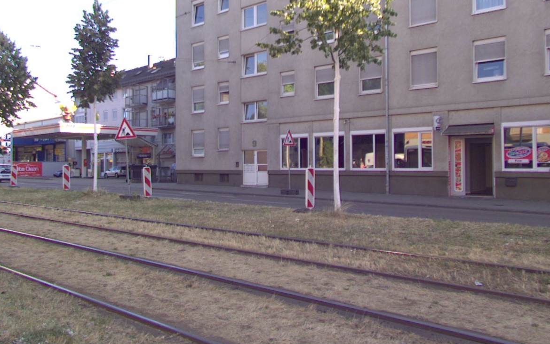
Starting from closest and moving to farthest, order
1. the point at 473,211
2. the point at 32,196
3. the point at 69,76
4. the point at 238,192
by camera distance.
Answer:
the point at 473,211 → the point at 69,76 → the point at 32,196 → the point at 238,192

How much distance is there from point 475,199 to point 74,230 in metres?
14.8

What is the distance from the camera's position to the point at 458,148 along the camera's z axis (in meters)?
19.8

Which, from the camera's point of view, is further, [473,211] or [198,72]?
[198,72]

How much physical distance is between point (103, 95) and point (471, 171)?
15965 millimetres

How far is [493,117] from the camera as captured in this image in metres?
18.8

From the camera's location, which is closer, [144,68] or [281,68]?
[281,68]

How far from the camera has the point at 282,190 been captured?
24.8m

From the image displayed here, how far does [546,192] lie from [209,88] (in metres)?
18.5

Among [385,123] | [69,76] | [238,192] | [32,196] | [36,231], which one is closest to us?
[36,231]

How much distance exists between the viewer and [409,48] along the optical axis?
20.7m

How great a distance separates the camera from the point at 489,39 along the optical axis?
18841mm

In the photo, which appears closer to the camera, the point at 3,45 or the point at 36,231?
the point at 36,231

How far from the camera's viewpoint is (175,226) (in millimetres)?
10597

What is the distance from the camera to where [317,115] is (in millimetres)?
23663

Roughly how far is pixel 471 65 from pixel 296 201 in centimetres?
887

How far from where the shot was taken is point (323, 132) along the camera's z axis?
23.6 meters

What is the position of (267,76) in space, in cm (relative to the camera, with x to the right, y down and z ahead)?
(-45, -512, 2563)

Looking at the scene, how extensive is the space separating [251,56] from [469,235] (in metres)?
20.4

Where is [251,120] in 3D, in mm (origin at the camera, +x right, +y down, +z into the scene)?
(-1391, -3023, 27950)

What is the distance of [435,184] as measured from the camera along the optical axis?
20272 mm

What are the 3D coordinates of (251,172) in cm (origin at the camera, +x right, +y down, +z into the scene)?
(-135, -2, 2673)

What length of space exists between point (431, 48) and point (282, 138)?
875 centimetres
